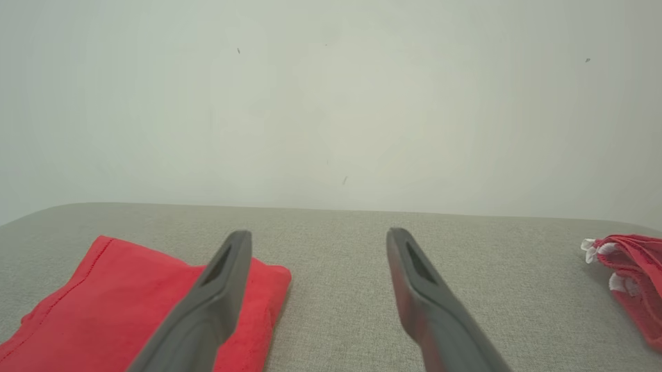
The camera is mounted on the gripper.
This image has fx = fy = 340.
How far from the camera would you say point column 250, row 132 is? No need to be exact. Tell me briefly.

In this image, the depth of point column 250, row 132 is roughly 69 centimetres.

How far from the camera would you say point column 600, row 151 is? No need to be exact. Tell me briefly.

In this image, the depth of point column 600, row 151 is roughly 56 centimetres.

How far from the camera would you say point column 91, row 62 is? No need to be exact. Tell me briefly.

In this image, the depth of point column 91, row 62 is roughly 73 centimetres.

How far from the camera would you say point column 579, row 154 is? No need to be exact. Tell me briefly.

In this image, the depth of point column 579, row 154 is roughly 57 centimetres.

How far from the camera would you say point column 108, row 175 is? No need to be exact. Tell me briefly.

In this image, the depth of point column 108, row 175 is roughly 80 centimetres.

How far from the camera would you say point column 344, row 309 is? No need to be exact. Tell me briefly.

In this image, the depth of point column 344, row 309 is roughly 29 centimetres.

